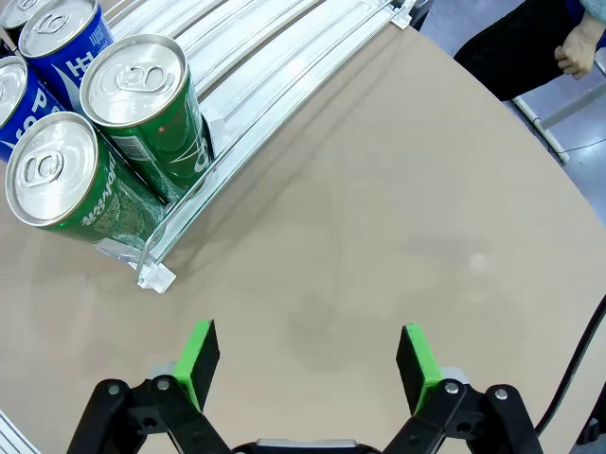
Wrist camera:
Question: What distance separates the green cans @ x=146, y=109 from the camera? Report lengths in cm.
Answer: 12.7cm.

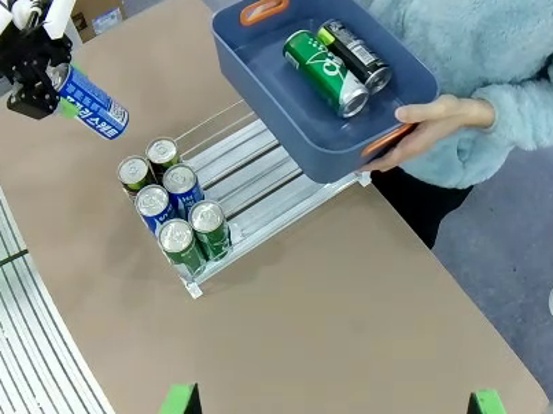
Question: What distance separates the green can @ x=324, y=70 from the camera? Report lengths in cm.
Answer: 64.9cm.

